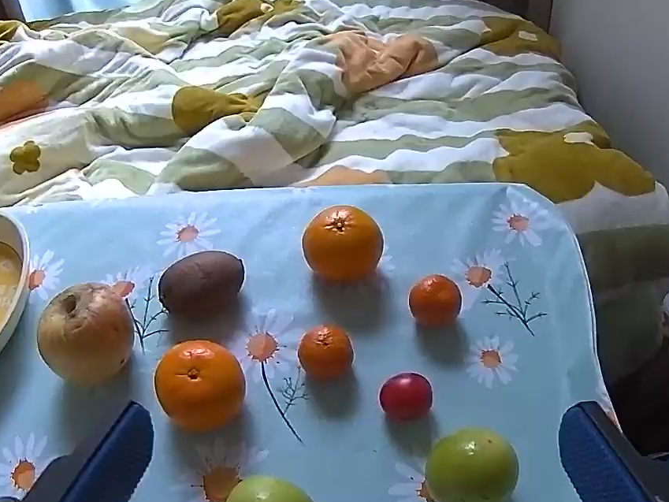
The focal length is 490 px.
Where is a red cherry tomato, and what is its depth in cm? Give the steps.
Pixel: (406, 398)
Edges: (379, 396), (432, 396)
Size in pixels = 432 - 379 = 53 px
True size ≈ 3.3 cm
Depth = focal length · true size / size in pixels = 490 · 3.3 / 53 = 30.5 cm
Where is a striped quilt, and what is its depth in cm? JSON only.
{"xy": [130, 78], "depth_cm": 85.9}
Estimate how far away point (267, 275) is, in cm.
37.9
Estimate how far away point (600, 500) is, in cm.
8.6
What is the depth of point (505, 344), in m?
0.342
